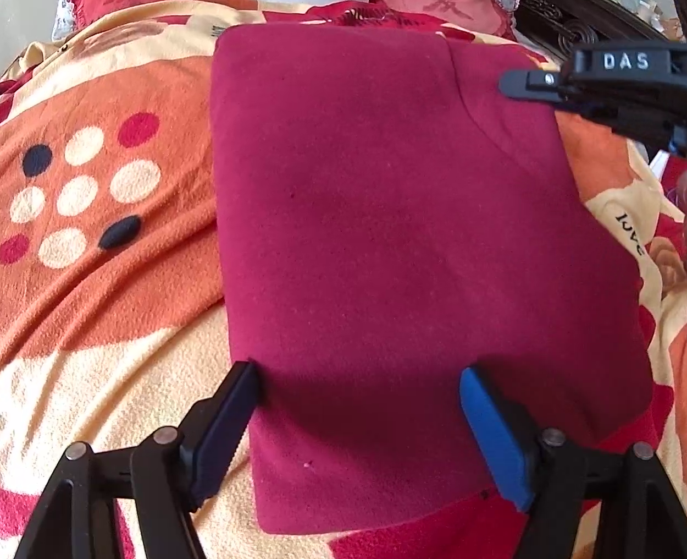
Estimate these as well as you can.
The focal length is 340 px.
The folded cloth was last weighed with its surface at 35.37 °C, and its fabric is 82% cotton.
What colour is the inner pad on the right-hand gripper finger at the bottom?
Blue.
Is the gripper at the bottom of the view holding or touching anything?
Its fingers are at the folded cloth, but it isn't clear whether they are gripping it.
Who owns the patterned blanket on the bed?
Can't tell from the photo.
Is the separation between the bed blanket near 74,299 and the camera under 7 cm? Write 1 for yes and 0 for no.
0
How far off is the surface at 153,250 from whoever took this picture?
About 17.1 cm.
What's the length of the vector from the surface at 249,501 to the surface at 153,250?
About 14.2 cm.
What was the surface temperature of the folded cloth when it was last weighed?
35.37 °C.
